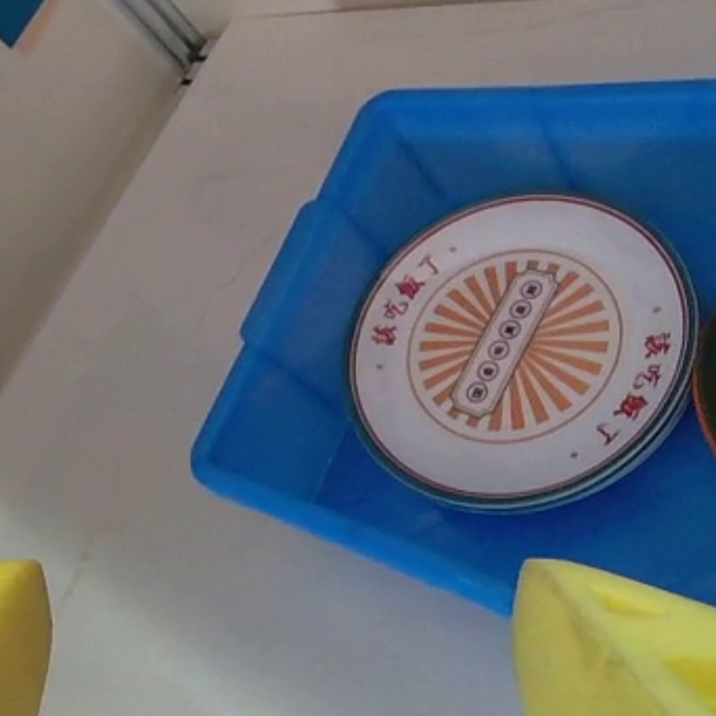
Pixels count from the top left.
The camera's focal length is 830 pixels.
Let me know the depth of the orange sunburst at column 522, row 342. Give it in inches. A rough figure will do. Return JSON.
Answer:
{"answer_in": 17}
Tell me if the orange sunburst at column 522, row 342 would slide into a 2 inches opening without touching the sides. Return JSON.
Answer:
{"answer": false}
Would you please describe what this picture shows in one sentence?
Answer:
A stack of white plates decorated with an orange sunburst and red Chinese characters sits in a blue plastic bin on a pale surface, with two yellow gripper fingers at the bottom of the view.
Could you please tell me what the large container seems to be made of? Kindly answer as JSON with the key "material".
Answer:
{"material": "plastic"}
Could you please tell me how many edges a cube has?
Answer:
Twelve edges
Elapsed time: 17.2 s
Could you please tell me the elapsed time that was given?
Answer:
The elapsed time given was 17.2 seconds.
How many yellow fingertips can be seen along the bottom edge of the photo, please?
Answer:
Two yellow fingertips
